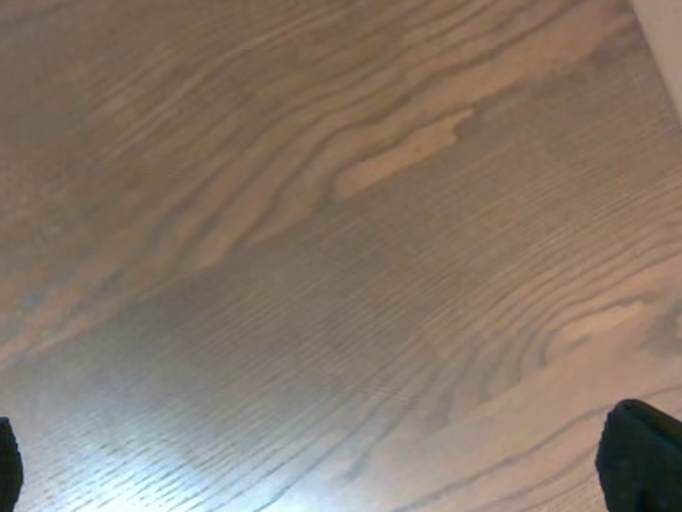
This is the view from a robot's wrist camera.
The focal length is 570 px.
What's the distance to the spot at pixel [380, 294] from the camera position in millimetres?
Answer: 406 mm.
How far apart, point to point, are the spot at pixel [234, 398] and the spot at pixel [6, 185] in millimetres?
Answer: 202 mm.
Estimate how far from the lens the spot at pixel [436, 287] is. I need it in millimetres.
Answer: 416 mm.
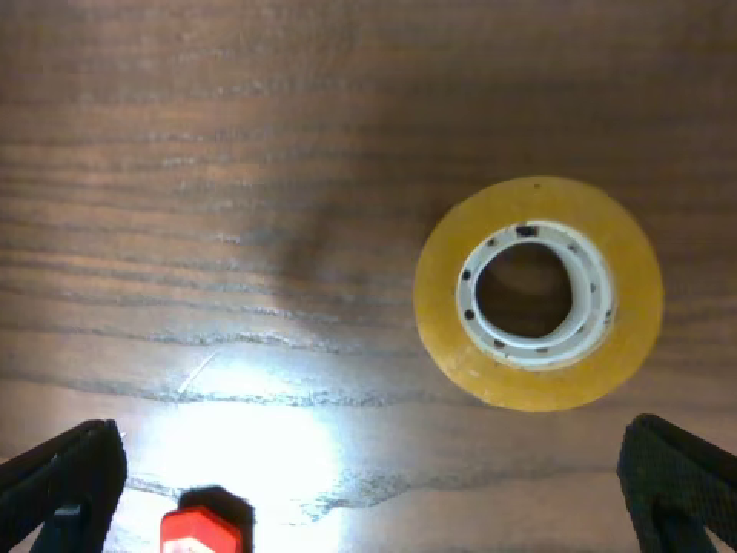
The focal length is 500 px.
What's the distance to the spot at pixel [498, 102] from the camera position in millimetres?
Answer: 129 mm.
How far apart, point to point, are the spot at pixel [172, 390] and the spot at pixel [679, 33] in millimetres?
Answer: 167 mm.
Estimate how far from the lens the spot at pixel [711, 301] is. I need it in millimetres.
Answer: 130 mm.
